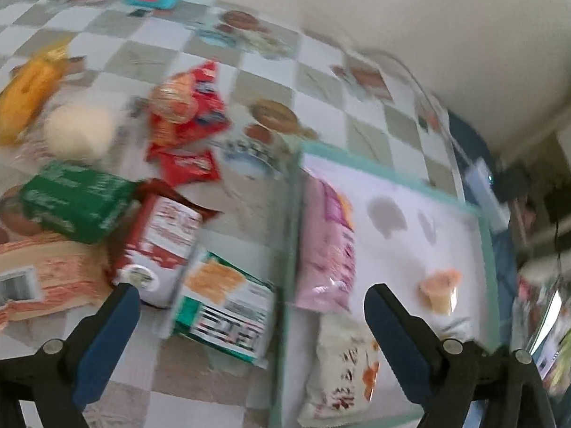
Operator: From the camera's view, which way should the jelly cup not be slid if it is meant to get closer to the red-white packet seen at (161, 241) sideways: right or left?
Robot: Right
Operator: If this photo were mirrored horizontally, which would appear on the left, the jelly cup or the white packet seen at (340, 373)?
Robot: The jelly cup
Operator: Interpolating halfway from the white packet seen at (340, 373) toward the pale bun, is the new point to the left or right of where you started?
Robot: Left
